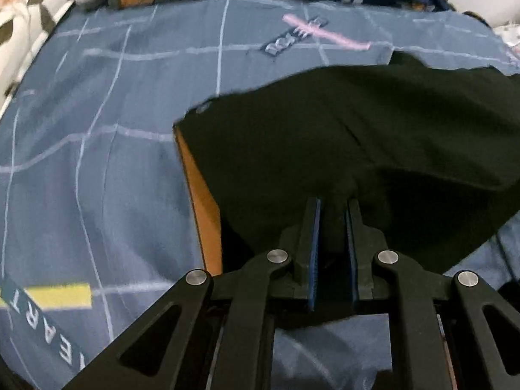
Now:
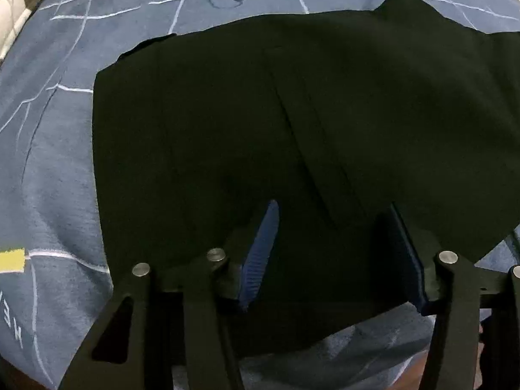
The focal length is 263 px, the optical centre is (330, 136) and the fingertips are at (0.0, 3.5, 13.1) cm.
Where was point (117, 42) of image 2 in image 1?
[167, 89]
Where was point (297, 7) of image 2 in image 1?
[321, 64]
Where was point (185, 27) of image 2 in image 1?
[233, 81]
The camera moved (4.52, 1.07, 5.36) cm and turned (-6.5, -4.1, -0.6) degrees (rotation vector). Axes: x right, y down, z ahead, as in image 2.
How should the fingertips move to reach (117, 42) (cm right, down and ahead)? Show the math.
In image 1: (167, 89)
Lens distortion: too large to triangulate
Depth by eye ≈ 15.9 cm
Right of the camera ≈ -18.3 cm
Down from the camera ≈ -8.1 cm
From the fingertips = (right, down, depth) − fingertips = (-18.3, -8.1, 15.9) − (0.0, 3.5, 13.1) = (-18.3, -11.6, 2.8) cm
Between the fingers? no
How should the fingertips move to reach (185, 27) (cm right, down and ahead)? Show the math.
In image 1: (233, 81)
Lens distortion: too large to triangulate
Depth by eye ≈ 18.6 cm
Right of the camera ≈ -12.4 cm
Down from the camera ≈ -9.3 cm
From the fingertips = (right, down, depth) − fingertips = (-12.4, -9.3, 18.6) − (0.0, 3.5, 13.1) = (-12.4, -12.8, 5.5) cm
Between the fingers? no
